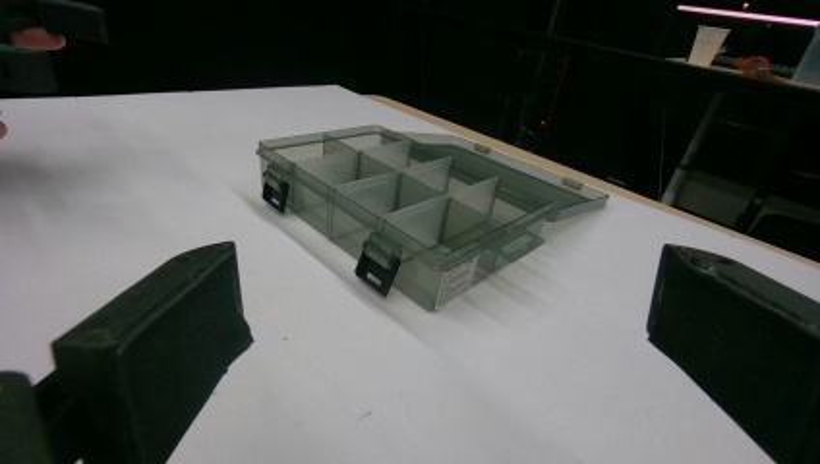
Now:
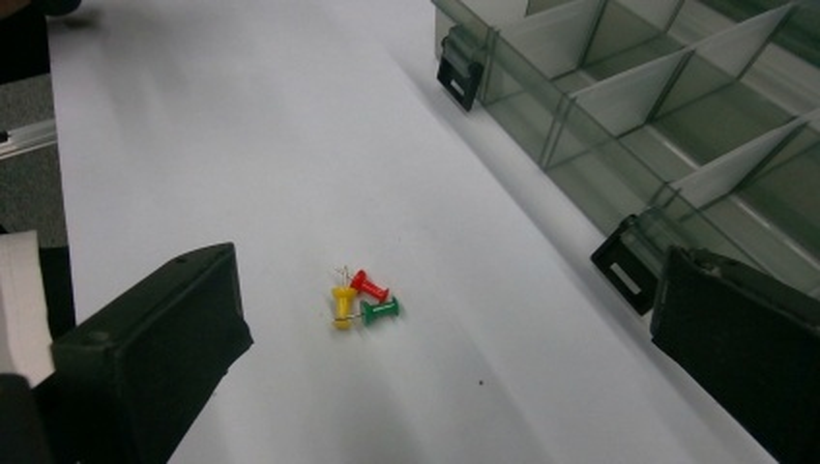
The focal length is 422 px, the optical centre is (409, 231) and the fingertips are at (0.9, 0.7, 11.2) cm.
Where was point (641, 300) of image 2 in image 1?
[382, 288]
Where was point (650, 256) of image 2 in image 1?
[380, 257]
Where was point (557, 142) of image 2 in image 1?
[333, 216]
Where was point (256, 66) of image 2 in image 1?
[129, 196]
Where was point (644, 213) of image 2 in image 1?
[372, 234]
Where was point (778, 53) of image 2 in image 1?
[455, 181]
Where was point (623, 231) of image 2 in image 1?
[365, 249]
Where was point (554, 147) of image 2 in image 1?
[332, 222]
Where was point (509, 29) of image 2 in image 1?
[302, 162]
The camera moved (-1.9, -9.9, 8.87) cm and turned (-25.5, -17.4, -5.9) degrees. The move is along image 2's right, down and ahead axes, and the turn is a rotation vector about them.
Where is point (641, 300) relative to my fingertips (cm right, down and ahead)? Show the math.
Same point in image 1: (382, 288)
Lens distortion: small
Without the rotation = (382, 288) rotated by (25.5, 17.4, 5.9) degrees = (520, 97)
Parallax in y = 97 - 300 = -203 px
Pixels from centre = 97 - 231 = -134 px
Depth = (focal length * move down - pixels from centre * move ahead) / parallax = (422 * (-9.9) - (-134) * 8.87) / (-203) = (-4177.8 - (-1188.58)) / (-203) = -2989.22 / (-203) = 14.7 cm
Right of the camera = (x - centre x) * depth / focal length = (641 - 409) * 14.7 / 422 = 8.1 cm
Down from the camera = (y - centre y) * depth / focal length = (300 - 231) * 14.7 / 422 = 2.4 cm
Offset = (right, down, depth) - fingertips = (8.1, 2.4, 14.7) - (0.9, 0.7, 11.2) = (7.2, 1.7, 3.5) cm
Between the fingers? no
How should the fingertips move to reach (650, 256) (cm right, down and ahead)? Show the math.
Same point in image 1: (380, 257)
Lens distortion: small
Without the rotation = (380, 257) rotated by (25.5, 17.4, 5.9) degrees = (523, 61)
Parallax in y = 61 - 256 = -195 px
Pixels from centre = 61 - 231 = -170 px
Depth = (focal length * move down - pixels from centre * move ahead) / parallax = (422 * (-9.9) - (-170) * 8.87) / (-195) = (-4177.8 - (-1507.9)) / (-195) = -2669.9 / (-195) = 13.7 cm
Right of the camera = (x - centre x) * depth / focal length = (650 - 409) * 13.7 / 422 = 7.8 cm
Down from the camera = (y - centre y) * depth / focal length = (256 - 231) * 13.7 / 422 = 0.8 cm
Offset = (right, down, depth) - fingertips = (7.8, 0.8, 13.7) - (0.9, 0.7, 11.2) = (6.9, 0.1, 2.5) cm
Between the fingers? no
